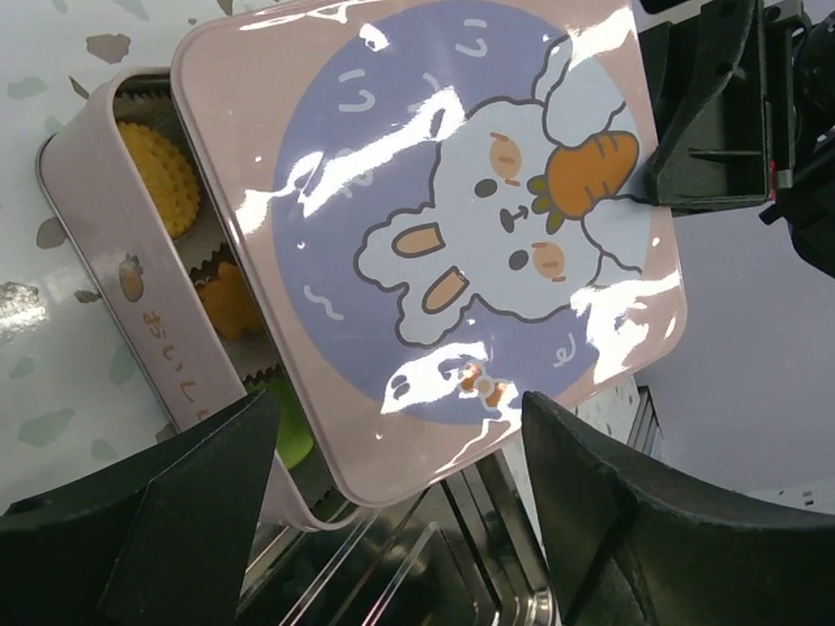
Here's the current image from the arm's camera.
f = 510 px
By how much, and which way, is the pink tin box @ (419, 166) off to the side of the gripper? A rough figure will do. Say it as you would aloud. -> Right six millimetres.
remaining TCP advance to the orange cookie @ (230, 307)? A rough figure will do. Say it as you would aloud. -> Sixty-two millimetres.
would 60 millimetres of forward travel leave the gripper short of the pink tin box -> Yes.
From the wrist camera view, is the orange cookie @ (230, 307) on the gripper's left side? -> Yes.
